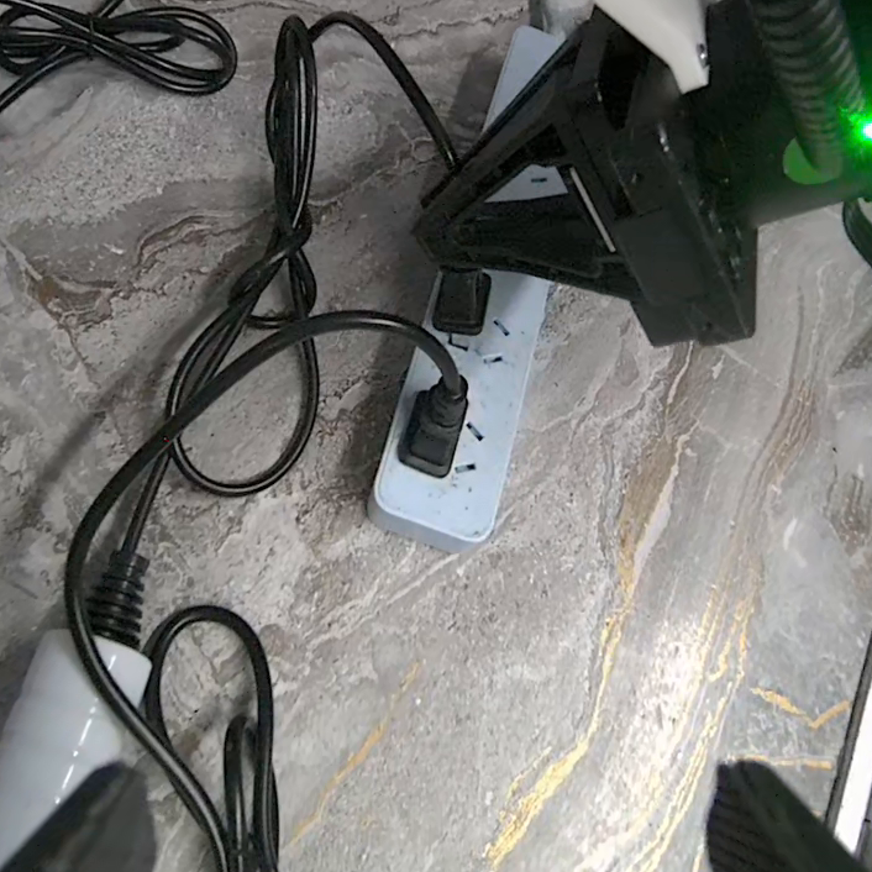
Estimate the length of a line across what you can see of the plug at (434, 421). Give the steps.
True span: about 3.2 cm
Edges: (422, 472), (446, 379)
Span in the image = sqrt((446 - 422)^2 + (472 - 379)^2) = 96 px
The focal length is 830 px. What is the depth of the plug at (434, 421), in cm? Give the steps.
Depth = focal length * true span / span in the image = 830 * 3.2 / 96 = 27.7 cm
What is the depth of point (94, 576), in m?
0.277
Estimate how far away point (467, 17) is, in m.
0.420
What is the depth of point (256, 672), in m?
0.271
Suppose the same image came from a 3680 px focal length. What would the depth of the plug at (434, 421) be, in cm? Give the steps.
Depth = focal length * true span / span in the image = 3680 * 3.2 / 96 = 122.7 cm
